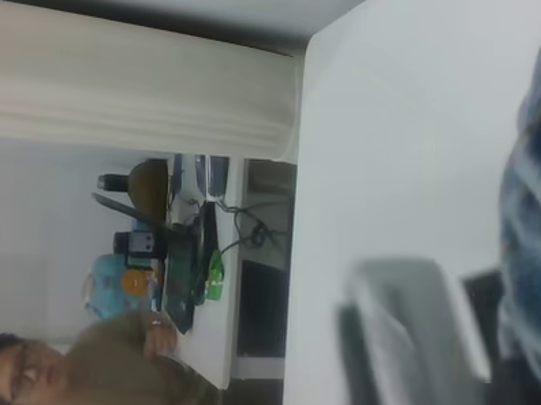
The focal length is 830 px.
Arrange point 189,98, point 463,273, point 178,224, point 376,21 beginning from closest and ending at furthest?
point 463,273, point 376,21, point 189,98, point 178,224

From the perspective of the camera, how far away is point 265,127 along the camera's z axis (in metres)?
1.114

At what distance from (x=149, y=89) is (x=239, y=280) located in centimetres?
94.3

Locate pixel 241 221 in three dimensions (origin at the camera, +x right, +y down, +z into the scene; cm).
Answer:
(-6.8, 4.5, 192.7)

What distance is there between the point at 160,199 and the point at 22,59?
1.859m

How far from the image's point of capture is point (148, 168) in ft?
9.643

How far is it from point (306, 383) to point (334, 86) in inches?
12.96

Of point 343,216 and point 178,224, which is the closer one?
point 343,216

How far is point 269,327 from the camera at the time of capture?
6.800 ft

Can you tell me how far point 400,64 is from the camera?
2.449 ft

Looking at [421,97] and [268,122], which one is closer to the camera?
[421,97]

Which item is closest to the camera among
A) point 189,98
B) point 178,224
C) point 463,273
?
point 463,273

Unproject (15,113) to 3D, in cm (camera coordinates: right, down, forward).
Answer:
(-32.2, -11.3, 105.4)

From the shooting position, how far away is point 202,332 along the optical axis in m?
2.156

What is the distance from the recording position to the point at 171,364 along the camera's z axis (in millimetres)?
2492

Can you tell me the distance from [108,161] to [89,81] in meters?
2.592

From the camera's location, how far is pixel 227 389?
6.399 feet

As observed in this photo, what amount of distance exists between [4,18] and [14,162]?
263.3 cm

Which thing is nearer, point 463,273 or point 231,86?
point 463,273

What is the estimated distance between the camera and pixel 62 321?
142.80 inches

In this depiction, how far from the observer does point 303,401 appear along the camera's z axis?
0.924m

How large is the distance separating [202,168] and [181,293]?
19.66 inches

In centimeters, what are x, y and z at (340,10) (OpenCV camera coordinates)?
(8.6, -23.5, 101.2)
